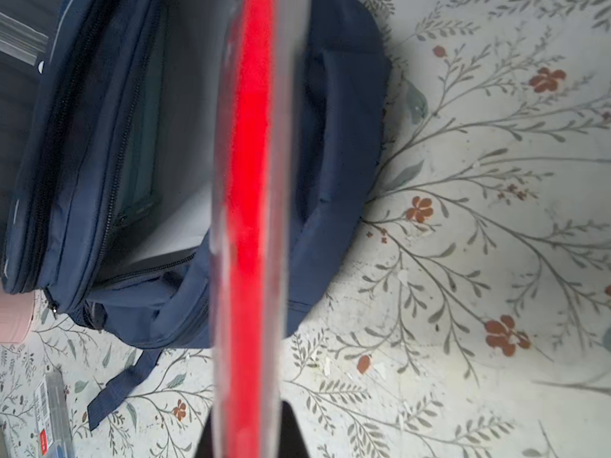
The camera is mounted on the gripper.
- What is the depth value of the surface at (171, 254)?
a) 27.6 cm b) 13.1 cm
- a) 27.6 cm
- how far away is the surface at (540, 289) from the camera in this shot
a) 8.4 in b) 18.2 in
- a) 8.4 in
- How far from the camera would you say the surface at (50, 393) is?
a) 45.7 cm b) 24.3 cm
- a) 45.7 cm
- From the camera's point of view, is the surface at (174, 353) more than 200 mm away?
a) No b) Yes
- b) Yes
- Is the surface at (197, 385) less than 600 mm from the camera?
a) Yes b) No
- a) Yes
